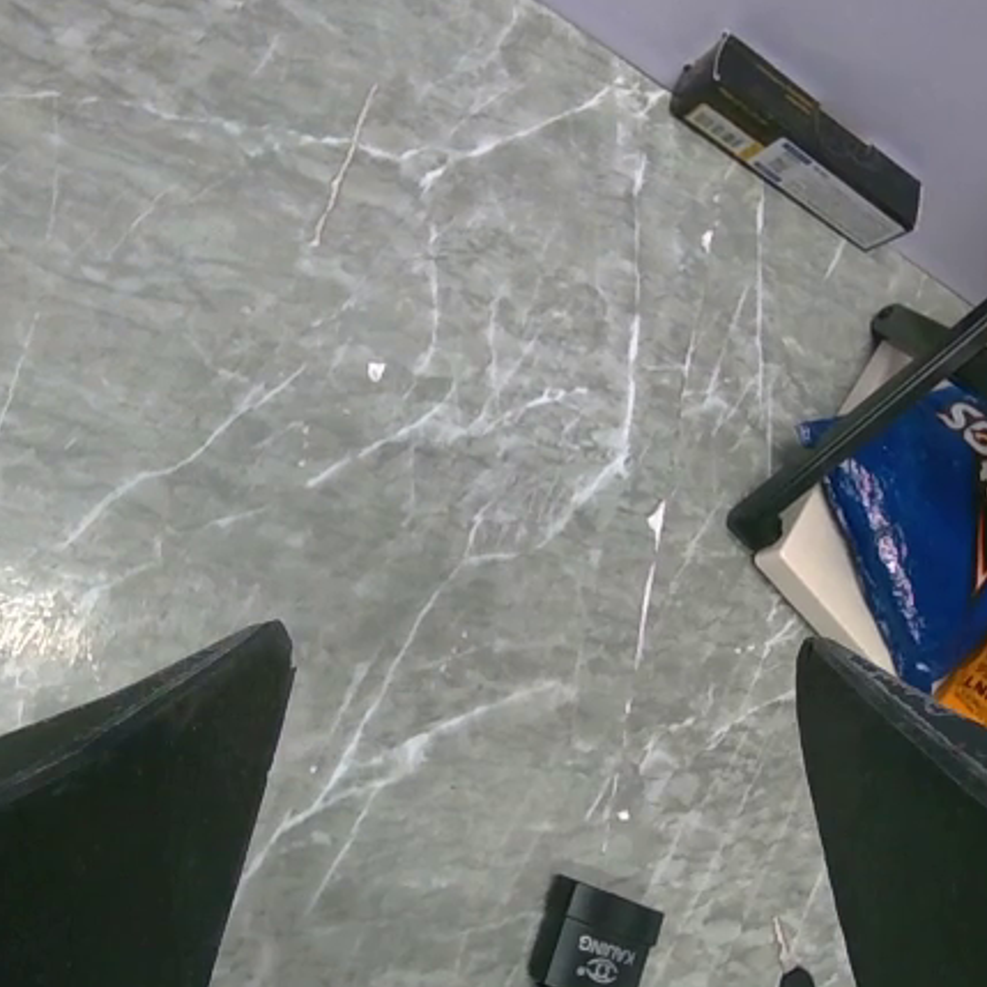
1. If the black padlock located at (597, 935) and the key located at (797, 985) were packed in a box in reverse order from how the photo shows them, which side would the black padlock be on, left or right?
right
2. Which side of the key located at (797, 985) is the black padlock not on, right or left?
right
